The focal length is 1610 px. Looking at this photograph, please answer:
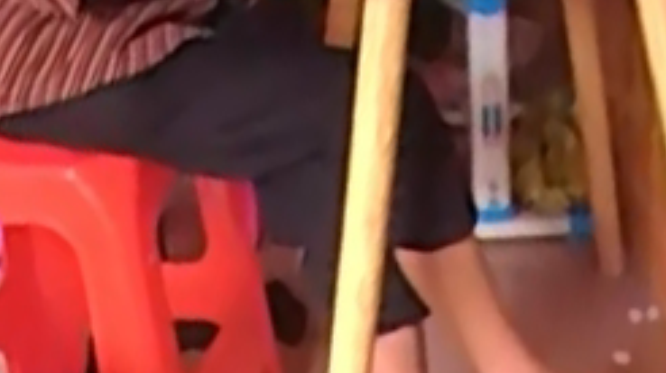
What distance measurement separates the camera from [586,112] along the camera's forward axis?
2365 millimetres

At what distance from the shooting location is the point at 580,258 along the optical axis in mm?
2454

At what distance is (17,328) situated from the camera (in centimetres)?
206.1

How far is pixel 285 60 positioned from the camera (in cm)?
161.2

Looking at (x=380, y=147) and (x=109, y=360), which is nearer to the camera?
(x=380, y=147)

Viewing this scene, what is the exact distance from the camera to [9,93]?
157.9 cm

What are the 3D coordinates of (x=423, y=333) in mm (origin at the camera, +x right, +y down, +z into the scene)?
(98, 159, 1741)

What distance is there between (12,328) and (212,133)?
536 mm

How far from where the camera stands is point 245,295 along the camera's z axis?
2.024 m

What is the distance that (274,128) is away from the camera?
162.9cm

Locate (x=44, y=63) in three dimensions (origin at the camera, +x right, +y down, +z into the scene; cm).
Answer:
(-27.3, -11.7, 152.9)

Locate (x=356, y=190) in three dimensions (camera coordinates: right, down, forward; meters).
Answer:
(0.021, 0.004, 1.457)

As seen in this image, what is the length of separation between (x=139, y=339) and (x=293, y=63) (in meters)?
0.329

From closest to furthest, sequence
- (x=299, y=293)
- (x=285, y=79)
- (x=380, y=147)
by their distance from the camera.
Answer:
1. (x=380, y=147)
2. (x=285, y=79)
3. (x=299, y=293)

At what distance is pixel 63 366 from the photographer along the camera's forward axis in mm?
2059

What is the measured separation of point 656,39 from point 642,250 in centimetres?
107.7

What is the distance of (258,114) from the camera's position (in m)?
1.637

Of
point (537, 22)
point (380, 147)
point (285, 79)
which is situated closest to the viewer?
point (380, 147)

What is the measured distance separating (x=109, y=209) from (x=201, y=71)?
17.0 centimetres

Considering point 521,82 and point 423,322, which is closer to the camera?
point 423,322

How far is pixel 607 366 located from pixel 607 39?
468 millimetres

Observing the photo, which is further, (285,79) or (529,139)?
(529,139)

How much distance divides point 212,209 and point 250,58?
0.401 meters
